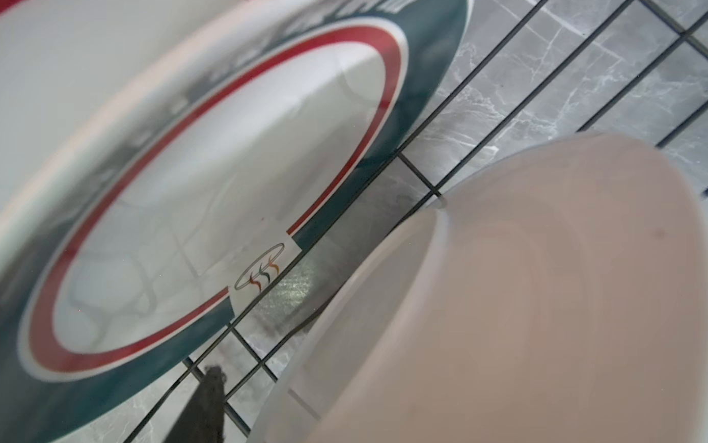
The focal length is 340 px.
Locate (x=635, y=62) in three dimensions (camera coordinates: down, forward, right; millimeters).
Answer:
(-75, 194, 136)

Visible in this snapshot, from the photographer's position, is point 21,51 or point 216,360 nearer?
point 21,51

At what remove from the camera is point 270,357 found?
0.222m

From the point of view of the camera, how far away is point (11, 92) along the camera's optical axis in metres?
0.056

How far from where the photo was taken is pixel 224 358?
22.3 centimetres

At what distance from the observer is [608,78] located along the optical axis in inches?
7.69

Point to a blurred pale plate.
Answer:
[527, 314]

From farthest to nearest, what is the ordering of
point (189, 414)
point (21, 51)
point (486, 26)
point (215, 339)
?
point (215, 339) > point (486, 26) > point (189, 414) > point (21, 51)

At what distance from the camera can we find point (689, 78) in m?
0.195

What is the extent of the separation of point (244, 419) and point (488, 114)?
231 millimetres

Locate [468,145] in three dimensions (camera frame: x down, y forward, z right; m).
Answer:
(-0.040, 0.200, 0.060)

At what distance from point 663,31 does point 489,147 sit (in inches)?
3.59

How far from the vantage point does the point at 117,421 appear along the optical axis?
9.13 inches

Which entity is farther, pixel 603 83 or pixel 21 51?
pixel 603 83

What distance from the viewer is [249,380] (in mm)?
225

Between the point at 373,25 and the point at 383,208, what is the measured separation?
14.1 centimetres

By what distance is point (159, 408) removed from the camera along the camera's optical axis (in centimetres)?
22.9

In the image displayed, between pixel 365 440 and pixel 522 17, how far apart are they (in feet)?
0.670
